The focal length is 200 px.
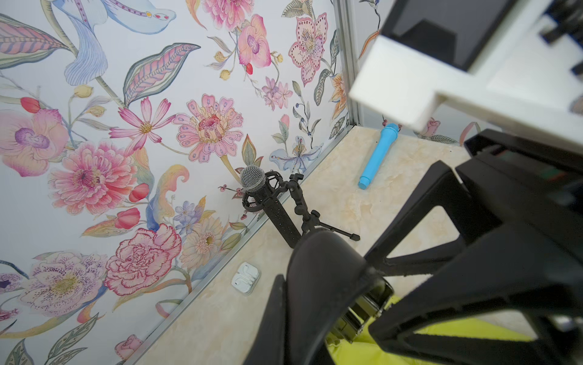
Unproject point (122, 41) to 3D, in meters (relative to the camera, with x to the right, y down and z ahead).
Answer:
(-0.261, -0.200, 0.320)

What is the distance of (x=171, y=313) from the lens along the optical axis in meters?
0.51

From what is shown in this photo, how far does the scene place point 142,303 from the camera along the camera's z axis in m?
0.46

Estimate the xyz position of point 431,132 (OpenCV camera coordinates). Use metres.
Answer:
(0.447, -0.132, 0.640)

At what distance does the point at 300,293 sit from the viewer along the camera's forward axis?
7.2cm

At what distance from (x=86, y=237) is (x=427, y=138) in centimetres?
88.6

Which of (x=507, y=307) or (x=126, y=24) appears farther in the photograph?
(x=126, y=24)

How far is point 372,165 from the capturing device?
57.0cm

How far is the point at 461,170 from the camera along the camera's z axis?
0.357 feet

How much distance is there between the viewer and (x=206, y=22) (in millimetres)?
387

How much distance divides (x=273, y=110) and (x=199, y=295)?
0.48 meters

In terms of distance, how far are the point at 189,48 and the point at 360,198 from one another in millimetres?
495

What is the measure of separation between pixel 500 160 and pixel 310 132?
1.953 ft

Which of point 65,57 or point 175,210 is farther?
point 175,210

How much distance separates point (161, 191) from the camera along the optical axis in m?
0.42

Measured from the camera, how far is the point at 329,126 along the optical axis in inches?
28.91

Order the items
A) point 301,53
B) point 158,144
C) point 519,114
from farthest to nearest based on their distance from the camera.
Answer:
point 301,53 → point 158,144 → point 519,114

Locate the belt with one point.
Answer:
(318, 278)
